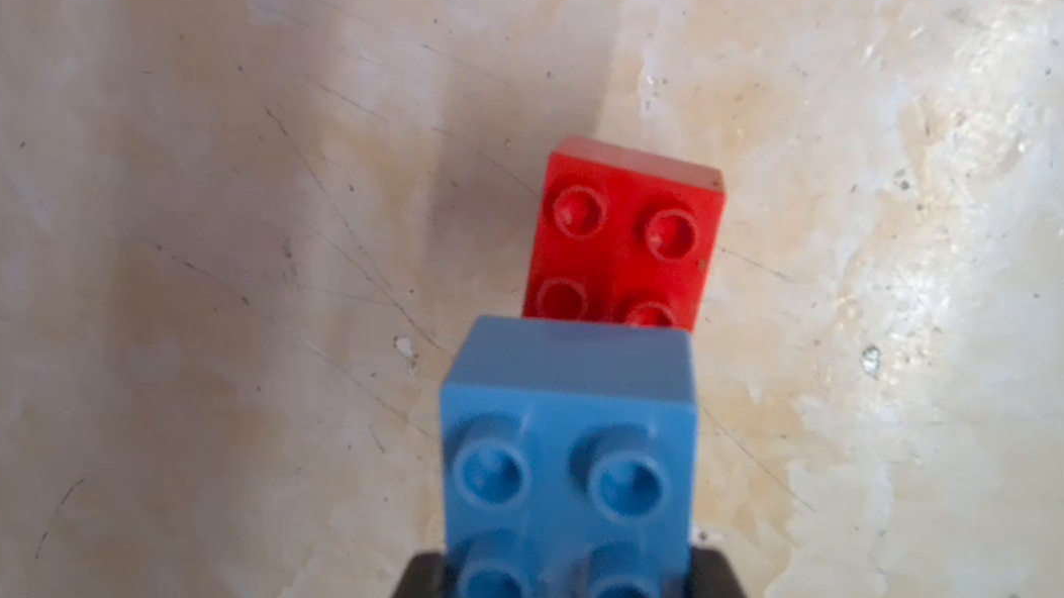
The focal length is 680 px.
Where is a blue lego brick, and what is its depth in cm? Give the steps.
Location: (568, 402)
Endpoints: (452, 564), (686, 572)
Size in the image = sqrt((686 - 452)**2 + (572 - 564)**2) = 234 px
Actual size ~ 2.8 cm
Depth = focal length * actual size / size in the image = 680 * 2.8 / 234 = 8.1 cm
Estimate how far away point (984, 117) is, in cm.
17.8
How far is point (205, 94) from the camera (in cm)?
21.3
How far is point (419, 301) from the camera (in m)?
0.218
